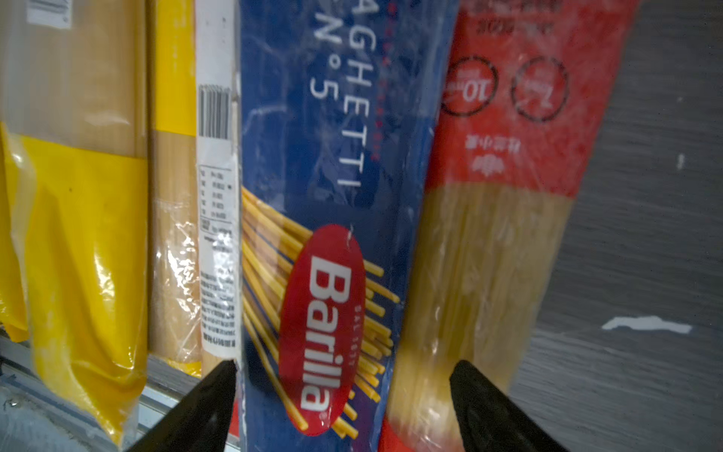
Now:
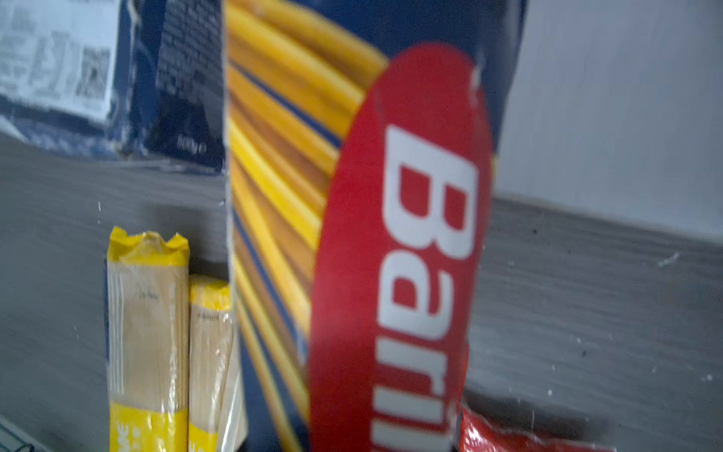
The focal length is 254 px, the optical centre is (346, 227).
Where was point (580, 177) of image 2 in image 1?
out of view
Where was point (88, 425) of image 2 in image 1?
out of view
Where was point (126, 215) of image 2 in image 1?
out of view
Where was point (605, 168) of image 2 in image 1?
out of view
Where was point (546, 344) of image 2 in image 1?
out of view
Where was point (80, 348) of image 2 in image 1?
out of view
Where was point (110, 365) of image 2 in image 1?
out of view
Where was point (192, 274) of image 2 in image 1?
out of view
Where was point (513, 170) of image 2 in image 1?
out of view
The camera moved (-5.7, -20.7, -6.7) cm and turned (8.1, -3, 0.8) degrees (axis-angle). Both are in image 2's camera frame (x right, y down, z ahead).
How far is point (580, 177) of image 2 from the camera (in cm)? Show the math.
Same point in image 1: out of view, so can't triangulate
Depth ≈ 11.5 cm
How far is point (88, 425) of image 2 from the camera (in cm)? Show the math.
Same point in image 1: out of view, so can't triangulate
Depth ≈ 33.3 cm
